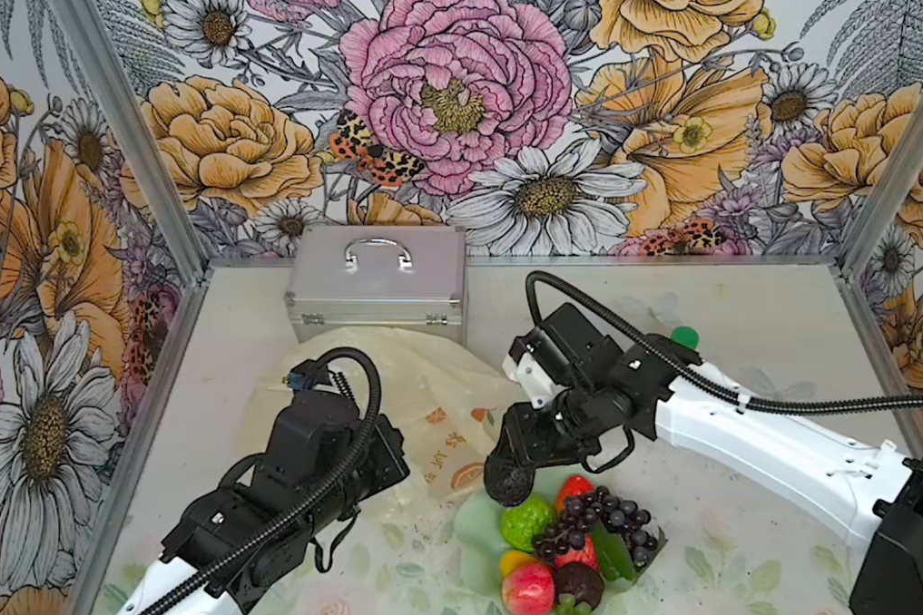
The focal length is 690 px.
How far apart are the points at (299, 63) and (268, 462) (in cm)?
67.2
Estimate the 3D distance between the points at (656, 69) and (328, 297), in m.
0.586
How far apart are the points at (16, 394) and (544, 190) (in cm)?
80.3
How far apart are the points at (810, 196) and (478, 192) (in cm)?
57.2
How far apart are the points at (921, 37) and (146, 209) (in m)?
1.205
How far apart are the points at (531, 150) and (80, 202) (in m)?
0.660
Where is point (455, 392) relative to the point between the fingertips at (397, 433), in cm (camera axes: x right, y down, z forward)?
5.7, -3.3, 12.9
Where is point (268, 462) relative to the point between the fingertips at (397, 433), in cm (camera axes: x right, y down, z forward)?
-7.2, -1.0, -21.4
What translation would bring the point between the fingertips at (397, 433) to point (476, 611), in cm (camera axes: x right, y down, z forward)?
8.6, 23.4, 8.3
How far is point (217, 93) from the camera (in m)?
1.038
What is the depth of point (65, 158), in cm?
92.0
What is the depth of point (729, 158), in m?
1.127
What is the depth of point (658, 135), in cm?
109.9
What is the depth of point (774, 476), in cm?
52.2
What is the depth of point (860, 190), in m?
1.177
